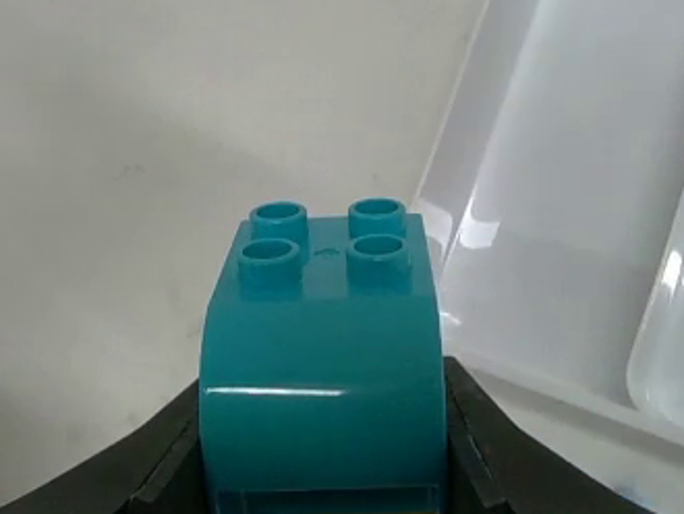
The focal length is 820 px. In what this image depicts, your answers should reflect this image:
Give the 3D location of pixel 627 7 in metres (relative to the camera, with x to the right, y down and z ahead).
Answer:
(0.107, -0.094, 0.304)

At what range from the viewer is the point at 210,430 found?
106 millimetres

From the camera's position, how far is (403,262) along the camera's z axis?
12.6 centimetres

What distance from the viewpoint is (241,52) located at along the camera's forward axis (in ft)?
1.276

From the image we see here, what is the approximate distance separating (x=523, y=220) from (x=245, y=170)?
13.3cm

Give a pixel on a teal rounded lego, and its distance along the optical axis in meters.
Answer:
[324,367], 0.109 meters

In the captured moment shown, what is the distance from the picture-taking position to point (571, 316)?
0.289 meters

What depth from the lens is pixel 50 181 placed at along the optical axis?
431 millimetres

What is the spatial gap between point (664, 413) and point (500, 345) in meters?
0.062

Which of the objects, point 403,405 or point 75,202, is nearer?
point 403,405

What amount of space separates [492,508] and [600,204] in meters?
0.232

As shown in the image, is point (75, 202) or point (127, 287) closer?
point (127, 287)

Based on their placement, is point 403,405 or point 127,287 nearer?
point 403,405

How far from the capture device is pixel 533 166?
0.308m

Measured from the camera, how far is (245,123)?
0.379 m

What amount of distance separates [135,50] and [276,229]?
31.5cm

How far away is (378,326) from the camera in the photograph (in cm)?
11.5

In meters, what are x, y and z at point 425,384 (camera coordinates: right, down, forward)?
(0.011, 0.017, 0.107)
